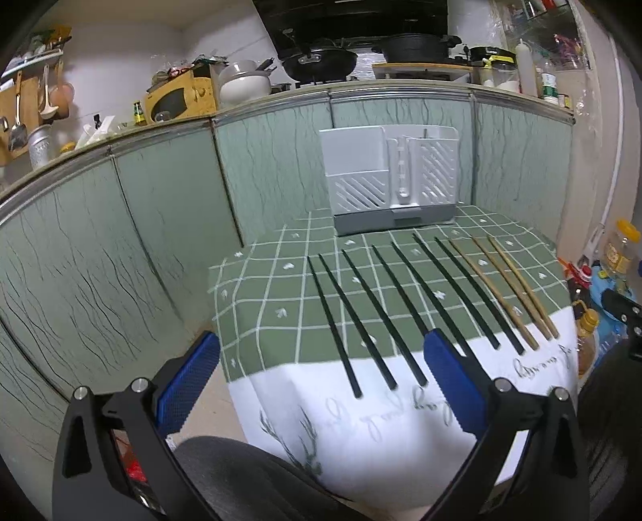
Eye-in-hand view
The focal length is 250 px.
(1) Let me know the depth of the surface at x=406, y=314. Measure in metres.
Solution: About 0.259 metres
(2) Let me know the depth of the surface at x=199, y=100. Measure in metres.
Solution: About 0.849 metres
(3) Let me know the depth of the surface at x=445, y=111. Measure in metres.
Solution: About 0.562 metres
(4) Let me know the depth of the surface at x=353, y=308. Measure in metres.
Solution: About 0.279 metres
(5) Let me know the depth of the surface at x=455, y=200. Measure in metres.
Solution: About 0.397 metres
